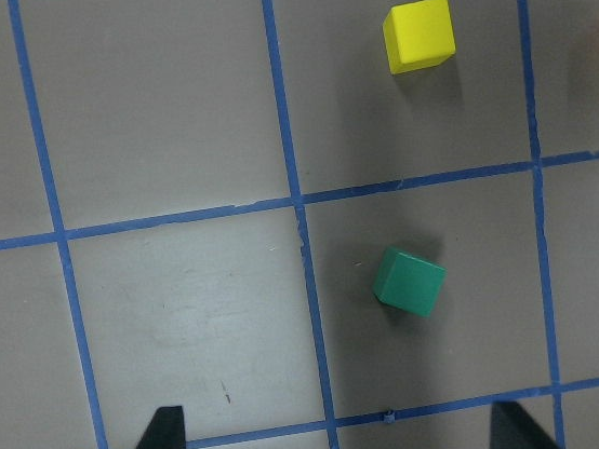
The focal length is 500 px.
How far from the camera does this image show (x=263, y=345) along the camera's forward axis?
0.511 meters

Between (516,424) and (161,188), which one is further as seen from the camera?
(161,188)

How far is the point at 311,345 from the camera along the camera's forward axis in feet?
1.683

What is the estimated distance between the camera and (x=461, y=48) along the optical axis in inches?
19.31

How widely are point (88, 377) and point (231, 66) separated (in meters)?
0.345

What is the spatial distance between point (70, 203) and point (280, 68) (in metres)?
0.244

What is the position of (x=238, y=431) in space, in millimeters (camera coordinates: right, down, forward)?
(-64, 217, 519)

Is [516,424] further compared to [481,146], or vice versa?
[481,146]

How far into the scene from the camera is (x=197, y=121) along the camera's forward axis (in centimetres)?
48.8

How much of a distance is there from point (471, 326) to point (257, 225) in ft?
0.800

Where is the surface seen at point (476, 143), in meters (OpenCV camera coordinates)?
(0.175, -0.081, 0.499)

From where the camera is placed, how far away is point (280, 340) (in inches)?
20.14

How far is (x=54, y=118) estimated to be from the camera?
1.588ft

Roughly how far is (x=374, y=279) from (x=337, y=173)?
113 mm

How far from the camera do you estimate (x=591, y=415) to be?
0.530 meters

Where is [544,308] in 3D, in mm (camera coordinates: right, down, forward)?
(252, 87, 517)

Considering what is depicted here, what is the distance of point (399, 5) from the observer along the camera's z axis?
48.4cm

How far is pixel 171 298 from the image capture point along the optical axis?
504 millimetres

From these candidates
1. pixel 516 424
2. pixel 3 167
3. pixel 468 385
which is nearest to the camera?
pixel 516 424

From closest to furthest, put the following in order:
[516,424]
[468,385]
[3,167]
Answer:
[516,424] → [3,167] → [468,385]

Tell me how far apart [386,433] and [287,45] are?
0.408 meters

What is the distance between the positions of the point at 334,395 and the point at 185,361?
0.520 feet

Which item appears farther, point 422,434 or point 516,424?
point 422,434
